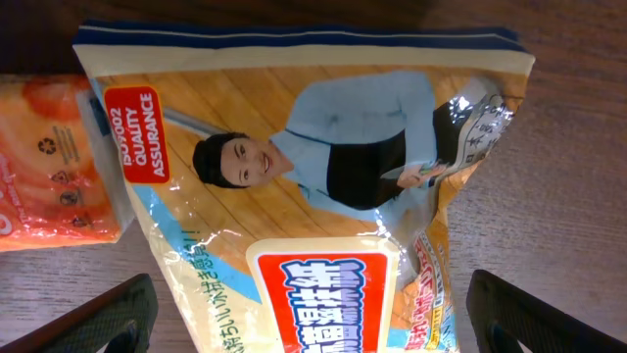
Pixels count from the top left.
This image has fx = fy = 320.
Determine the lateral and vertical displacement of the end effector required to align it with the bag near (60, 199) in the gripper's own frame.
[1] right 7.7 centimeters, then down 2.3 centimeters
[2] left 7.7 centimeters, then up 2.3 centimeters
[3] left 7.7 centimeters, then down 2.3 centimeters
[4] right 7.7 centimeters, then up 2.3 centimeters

[2]

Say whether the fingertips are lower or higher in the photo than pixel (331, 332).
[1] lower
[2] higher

[2]

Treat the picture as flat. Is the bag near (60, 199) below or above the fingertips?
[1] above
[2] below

[1]

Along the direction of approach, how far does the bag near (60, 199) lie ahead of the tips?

1.3 centimeters.

